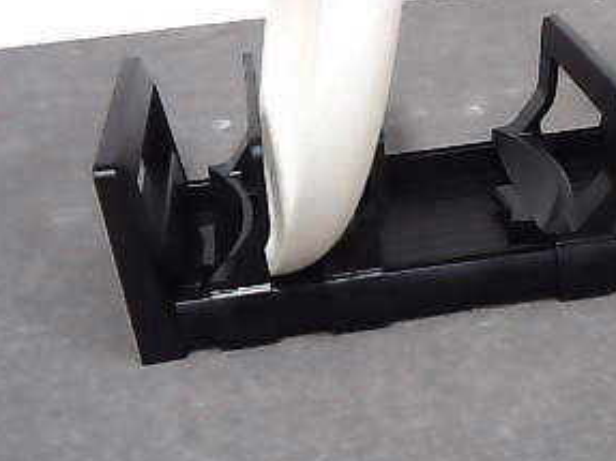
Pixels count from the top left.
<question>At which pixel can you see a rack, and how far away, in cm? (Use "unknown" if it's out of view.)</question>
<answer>(x=582, y=221), 36.7 cm</answer>
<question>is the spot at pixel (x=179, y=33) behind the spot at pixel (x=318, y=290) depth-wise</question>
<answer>Yes.</answer>
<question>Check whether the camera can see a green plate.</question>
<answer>No.</answer>
